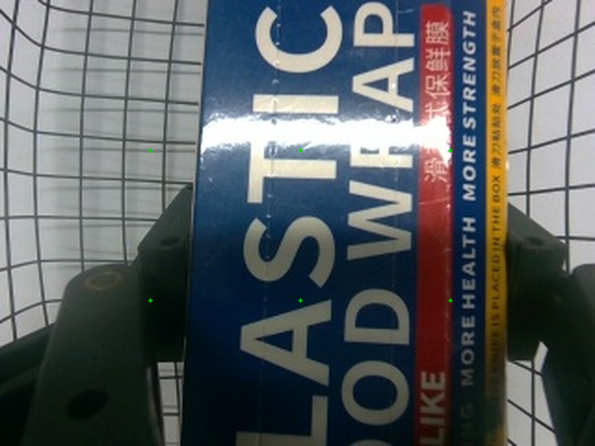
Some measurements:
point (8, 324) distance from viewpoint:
136 millimeters
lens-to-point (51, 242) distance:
136 millimeters
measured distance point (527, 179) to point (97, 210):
153 millimeters
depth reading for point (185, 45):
136 millimeters
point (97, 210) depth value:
137 millimeters
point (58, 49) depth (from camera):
136 millimeters
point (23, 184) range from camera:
136 millimeters
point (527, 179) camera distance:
146 millimeters
